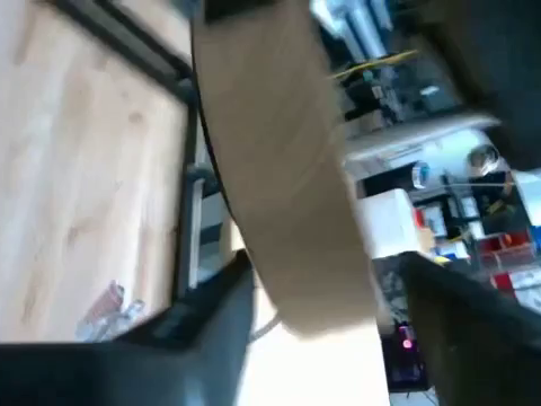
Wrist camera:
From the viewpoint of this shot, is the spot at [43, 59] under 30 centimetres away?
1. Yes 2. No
2
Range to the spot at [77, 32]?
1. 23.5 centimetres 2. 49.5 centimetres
2
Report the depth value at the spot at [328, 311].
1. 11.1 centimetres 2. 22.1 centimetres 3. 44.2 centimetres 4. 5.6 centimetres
1
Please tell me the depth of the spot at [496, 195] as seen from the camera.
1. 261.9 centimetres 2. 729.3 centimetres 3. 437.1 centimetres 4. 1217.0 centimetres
1
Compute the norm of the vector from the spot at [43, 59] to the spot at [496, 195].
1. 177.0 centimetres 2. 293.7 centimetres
2
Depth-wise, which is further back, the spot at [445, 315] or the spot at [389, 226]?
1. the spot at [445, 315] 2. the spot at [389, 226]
2
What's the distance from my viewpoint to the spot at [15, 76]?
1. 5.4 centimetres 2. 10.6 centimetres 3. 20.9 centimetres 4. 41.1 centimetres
4
